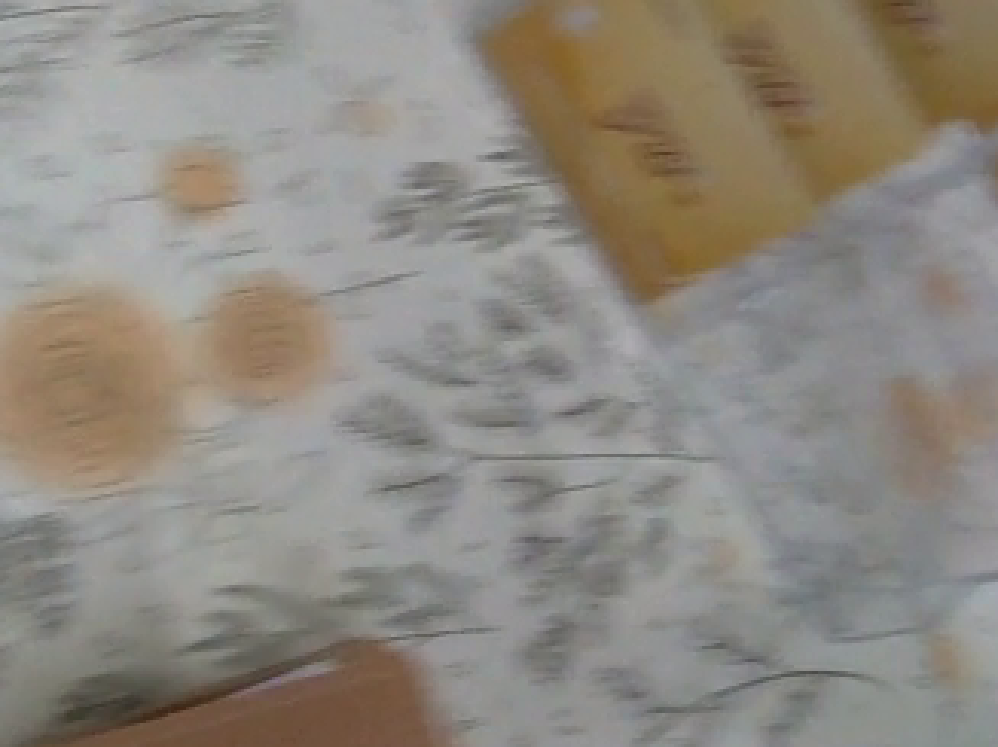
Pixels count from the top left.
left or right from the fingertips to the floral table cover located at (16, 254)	left
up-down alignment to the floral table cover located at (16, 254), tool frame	4 cm down
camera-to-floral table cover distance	24 cm
